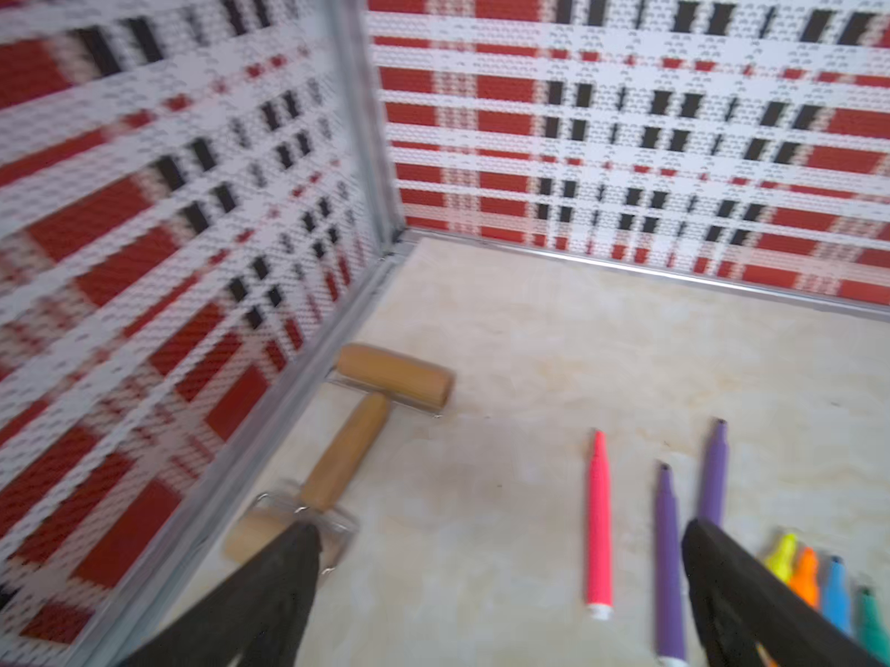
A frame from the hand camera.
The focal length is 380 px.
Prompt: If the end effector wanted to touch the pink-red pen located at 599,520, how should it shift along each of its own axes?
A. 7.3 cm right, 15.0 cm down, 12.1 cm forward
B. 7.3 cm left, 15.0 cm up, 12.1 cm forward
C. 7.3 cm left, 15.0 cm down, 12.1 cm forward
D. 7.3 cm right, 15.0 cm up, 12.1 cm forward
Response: A

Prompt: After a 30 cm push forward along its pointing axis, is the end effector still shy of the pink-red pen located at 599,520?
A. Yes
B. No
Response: B

